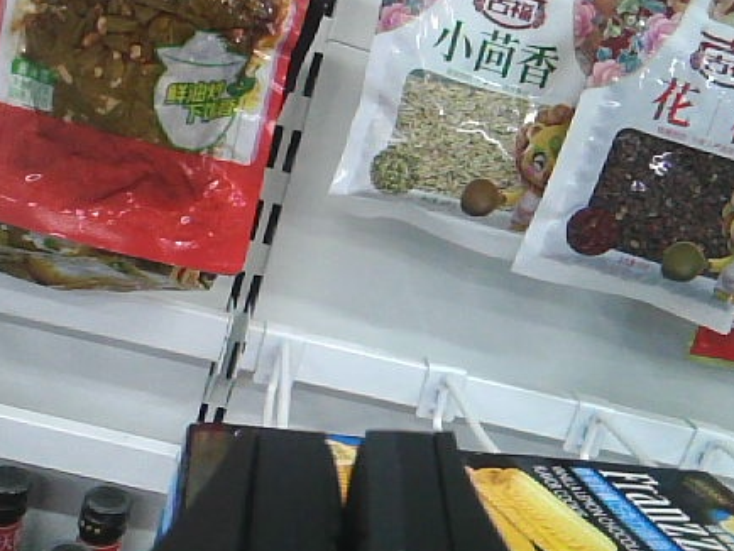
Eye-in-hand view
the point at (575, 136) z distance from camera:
44 cm
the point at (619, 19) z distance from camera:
43 cm
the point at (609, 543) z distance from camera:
24 cm
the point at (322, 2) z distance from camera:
42 cm
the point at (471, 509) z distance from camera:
10 cm
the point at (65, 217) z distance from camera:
40 cm
